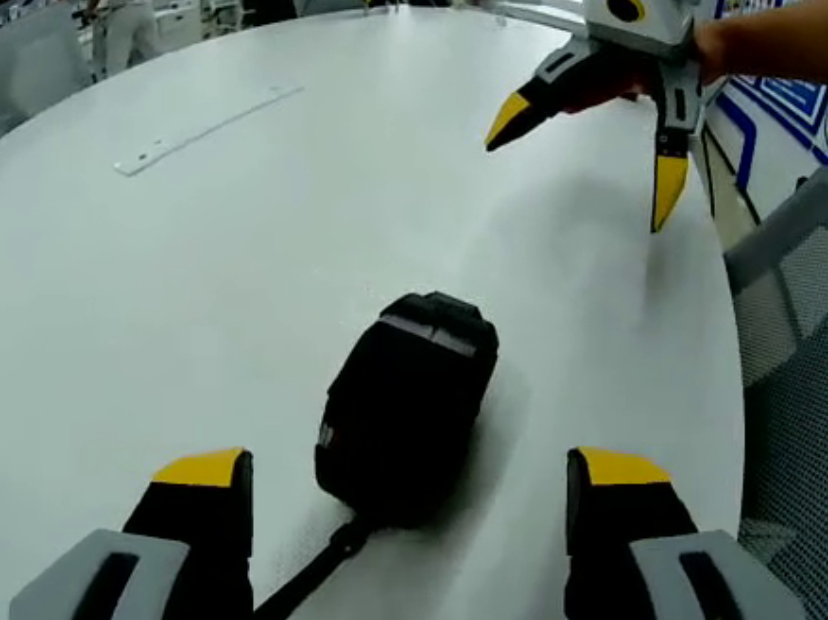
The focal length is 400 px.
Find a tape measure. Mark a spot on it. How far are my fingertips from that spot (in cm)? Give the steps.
Where the fingertips would meet: at (438, 460), depth ≈ 11.6 cm
Tape measure: at (407, 399), depth ≈ 11.2 cm
Forward = object depth - fingertip depth = 11.2 - 11.6 = -0.4 cm
Right of the fingertips ≈ -0.9 cm
Down from the fingertips ≈ -2.2 cm
Straight-line distance = √(forward² + right² + down²) = √((-0.4)² + (-0.9)² + (-2.2)²) = 2.4 cm
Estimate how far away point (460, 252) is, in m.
0.286
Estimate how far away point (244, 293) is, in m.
0.237
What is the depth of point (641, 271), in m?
0.293
